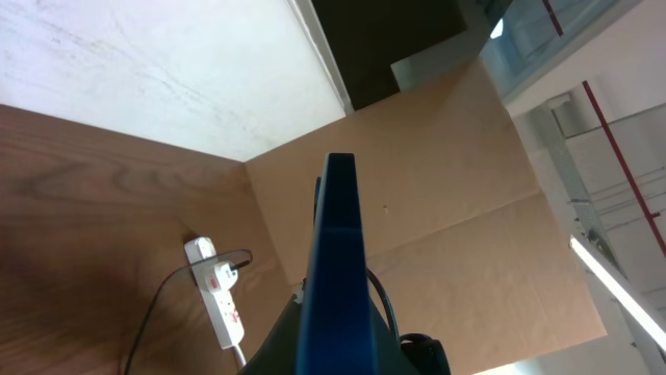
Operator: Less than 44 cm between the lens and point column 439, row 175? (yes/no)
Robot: No
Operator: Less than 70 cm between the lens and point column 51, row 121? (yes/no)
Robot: Yes
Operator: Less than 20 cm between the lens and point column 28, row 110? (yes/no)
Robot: No
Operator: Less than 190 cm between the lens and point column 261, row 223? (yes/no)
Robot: Yes
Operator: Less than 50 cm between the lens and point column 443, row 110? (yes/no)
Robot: No
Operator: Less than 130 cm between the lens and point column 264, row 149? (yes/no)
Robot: Yes
